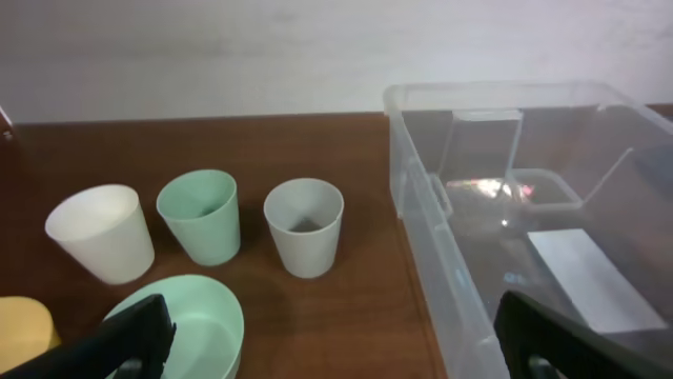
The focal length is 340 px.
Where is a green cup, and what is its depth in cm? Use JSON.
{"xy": [197, 201], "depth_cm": 38.3}
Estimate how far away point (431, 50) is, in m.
0.581
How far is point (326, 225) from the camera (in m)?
0.381
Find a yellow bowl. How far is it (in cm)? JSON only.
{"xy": [28, 337], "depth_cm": 27.3}
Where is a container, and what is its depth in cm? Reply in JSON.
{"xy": [531, 179], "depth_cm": 48.4}
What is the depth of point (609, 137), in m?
0.399
